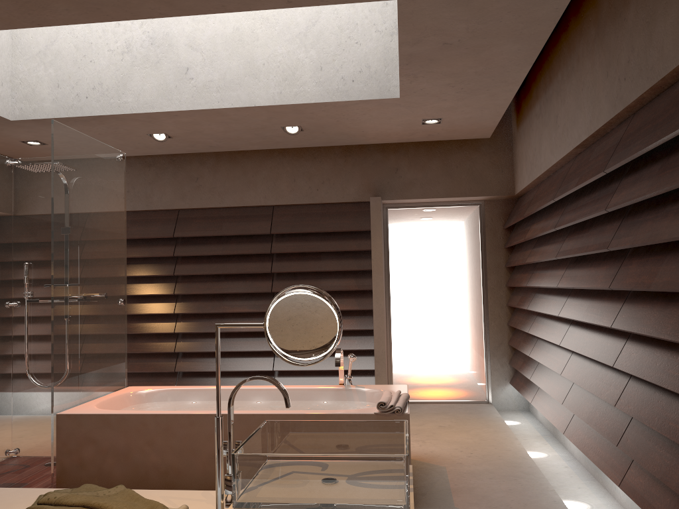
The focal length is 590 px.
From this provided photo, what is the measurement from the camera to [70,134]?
3608mm

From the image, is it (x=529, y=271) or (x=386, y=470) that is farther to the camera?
(x=529, y=271)

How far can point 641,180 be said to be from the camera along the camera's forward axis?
2547 millimetres

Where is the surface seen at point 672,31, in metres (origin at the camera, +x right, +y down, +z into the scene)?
(1.29, -0.87, 2.28)

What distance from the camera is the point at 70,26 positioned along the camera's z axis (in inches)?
175

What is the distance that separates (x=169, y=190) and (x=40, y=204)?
5.48ft

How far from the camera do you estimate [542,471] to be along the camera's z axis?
3.88 meters

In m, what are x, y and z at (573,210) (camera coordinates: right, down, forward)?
(1.42, -0.27, 3.57)

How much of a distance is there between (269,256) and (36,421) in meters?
2.46

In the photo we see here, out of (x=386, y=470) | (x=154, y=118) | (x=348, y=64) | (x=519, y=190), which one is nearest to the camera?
(x=386, y=470)

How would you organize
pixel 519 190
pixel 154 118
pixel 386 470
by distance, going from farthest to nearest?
pixel 519 190
pixel 154 118
pixel 386 470

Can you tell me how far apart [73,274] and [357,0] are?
2.32m

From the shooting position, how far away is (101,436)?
331 cm

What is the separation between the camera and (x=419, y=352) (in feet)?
19.2

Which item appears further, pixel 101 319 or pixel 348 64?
pixel 348 64

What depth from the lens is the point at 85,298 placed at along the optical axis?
3.72 m

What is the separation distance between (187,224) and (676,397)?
4642 mm

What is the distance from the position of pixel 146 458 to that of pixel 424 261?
3.43 meters

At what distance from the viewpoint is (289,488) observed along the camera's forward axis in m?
1.34

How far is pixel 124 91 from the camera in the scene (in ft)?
14.3

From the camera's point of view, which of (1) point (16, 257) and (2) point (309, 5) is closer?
(2) point (309, 5)

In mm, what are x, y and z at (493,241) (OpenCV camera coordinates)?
(1523, -128, 5810)

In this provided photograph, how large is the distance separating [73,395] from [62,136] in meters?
1.56
